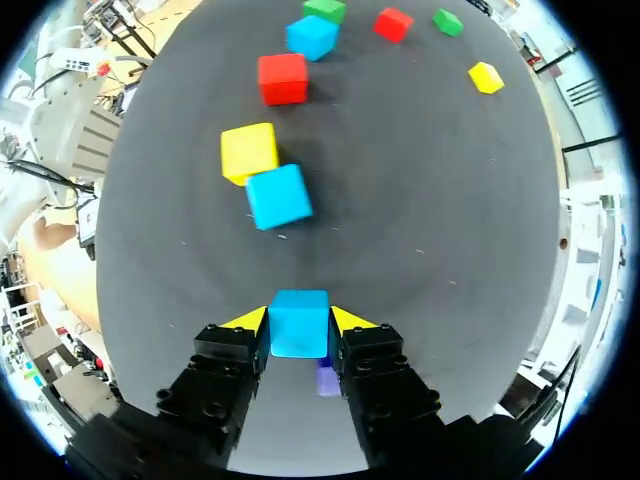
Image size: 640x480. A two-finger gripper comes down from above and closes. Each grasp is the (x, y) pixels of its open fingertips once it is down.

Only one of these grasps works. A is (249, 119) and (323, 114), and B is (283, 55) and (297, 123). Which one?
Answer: B

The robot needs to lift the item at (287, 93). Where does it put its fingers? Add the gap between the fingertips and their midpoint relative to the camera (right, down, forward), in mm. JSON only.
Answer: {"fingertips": [[249, 89], [319, 83]], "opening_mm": 53, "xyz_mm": [-17, -112, 132]}

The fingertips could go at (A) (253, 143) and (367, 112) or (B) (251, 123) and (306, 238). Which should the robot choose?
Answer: B

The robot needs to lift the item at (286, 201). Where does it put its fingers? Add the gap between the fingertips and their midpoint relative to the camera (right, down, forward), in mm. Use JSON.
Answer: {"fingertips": [[223, 196], [311, 164]], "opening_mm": 63, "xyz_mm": [-26, -35, 134]}

